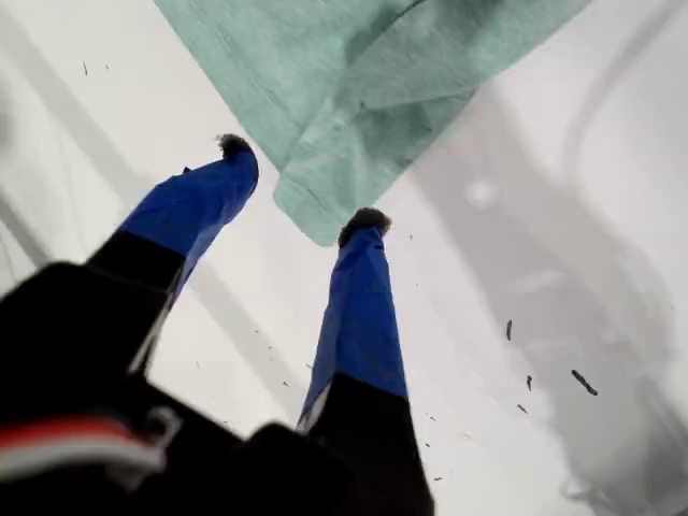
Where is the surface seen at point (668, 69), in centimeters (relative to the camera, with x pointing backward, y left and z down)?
(-18.0, -11.1, -6.4)

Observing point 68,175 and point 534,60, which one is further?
point 68,175

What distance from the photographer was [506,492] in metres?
0.289

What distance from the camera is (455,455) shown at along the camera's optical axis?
29.6 centimetres

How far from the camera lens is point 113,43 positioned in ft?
0.971

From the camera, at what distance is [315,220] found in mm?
276

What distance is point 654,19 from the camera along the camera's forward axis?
17.7cm

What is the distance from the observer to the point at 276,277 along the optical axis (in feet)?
1.014

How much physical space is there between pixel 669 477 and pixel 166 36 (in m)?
0.324

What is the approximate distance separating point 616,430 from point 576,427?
17mm

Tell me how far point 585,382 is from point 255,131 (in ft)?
0.649

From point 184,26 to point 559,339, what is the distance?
0.770 ft

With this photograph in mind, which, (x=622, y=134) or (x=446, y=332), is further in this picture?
(x=446, y=332)

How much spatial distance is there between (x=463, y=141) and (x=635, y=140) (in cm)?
6.3

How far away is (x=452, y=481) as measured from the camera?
305 millimetres

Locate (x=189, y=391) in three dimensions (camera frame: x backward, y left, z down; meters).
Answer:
(-0.399, 0.114, 0.100)

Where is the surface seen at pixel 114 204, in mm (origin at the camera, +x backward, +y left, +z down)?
(-353, 151, -36)

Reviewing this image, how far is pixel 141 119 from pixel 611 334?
0.271 m

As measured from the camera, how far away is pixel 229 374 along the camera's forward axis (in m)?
0.367

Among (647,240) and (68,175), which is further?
(68,175)

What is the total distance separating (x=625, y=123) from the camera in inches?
7.59
